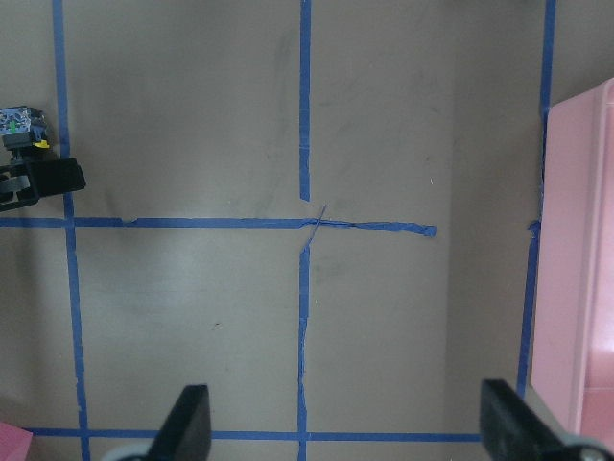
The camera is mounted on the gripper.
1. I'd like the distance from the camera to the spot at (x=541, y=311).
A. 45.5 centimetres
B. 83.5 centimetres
A
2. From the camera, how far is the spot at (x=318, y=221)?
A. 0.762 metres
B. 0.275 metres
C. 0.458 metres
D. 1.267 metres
C
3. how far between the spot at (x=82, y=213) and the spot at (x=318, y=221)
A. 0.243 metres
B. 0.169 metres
A
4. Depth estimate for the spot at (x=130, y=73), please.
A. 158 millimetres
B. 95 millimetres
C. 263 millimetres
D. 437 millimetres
D
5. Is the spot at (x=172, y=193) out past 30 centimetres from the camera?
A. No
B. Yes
B
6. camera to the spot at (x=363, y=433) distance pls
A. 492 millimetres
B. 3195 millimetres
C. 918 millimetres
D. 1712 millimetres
A
